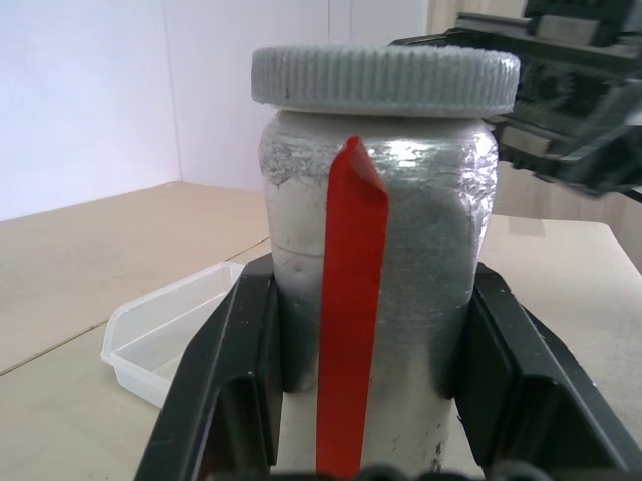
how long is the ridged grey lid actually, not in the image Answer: around 0.044m
